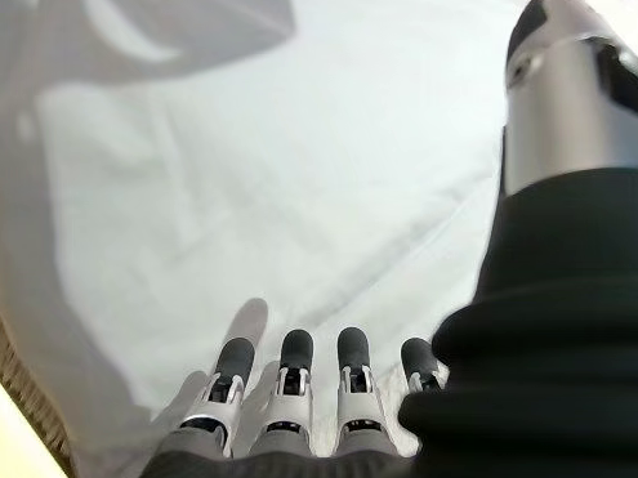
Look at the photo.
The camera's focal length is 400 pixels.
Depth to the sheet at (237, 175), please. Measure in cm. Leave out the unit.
22.5

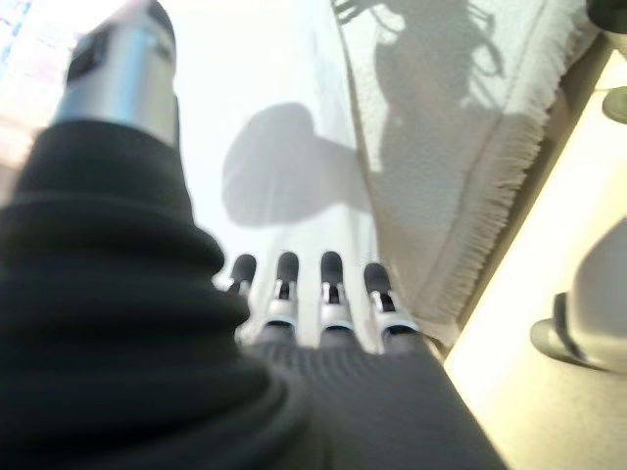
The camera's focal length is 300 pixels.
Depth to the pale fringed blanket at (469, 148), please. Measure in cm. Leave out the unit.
36.0

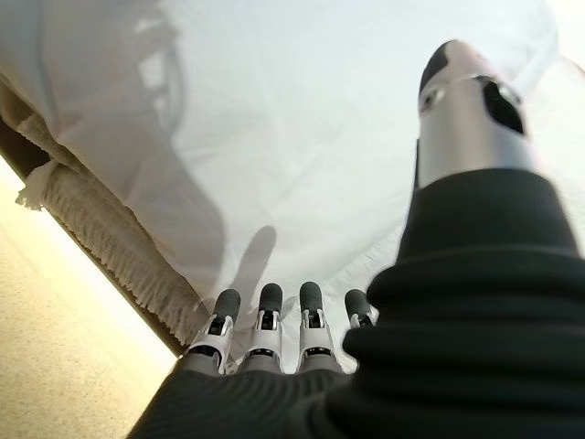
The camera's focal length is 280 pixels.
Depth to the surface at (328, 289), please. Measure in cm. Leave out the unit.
22.8

